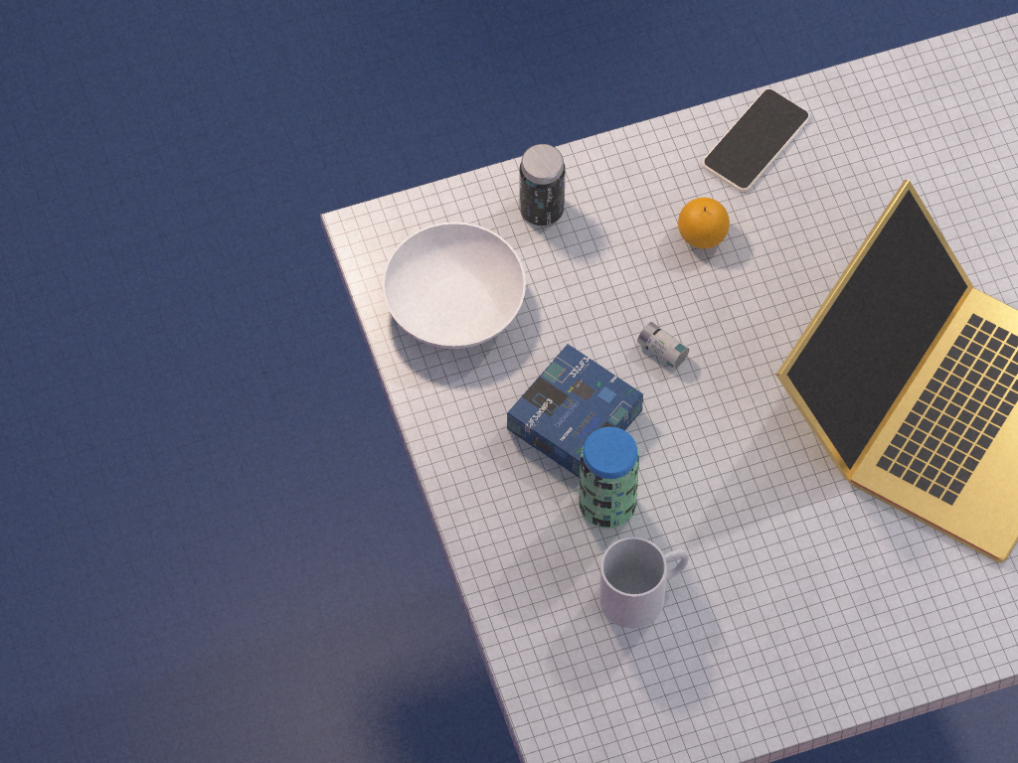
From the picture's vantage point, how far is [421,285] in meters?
5.215

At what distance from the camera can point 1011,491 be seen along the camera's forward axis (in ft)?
16.606

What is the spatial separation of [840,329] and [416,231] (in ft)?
1.924

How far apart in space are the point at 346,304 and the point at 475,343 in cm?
110.8

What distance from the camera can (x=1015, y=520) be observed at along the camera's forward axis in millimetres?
5042

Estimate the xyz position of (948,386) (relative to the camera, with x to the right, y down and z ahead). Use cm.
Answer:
(57.0, 0.7, 513.5)

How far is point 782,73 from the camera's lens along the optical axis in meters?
6.416

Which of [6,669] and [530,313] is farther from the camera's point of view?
[6,669]

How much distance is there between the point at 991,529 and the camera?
503.6cm

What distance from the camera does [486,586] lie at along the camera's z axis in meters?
5.010

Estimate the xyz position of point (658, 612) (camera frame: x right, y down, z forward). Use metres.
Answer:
(0.188, 0.291, 4.980)

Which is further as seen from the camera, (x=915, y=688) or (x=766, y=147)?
(x=766, y=147)

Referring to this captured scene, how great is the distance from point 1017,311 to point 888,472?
298 mm

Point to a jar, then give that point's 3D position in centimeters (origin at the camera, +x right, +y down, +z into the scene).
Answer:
(608, 478), at (12.4, 12.1, 492.8)

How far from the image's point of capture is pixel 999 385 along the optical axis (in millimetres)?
5134

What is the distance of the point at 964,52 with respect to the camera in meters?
5.399

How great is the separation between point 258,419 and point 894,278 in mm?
1363

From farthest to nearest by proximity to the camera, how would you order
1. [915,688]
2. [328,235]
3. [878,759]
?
[878,759]
[328,235]
[915,688]
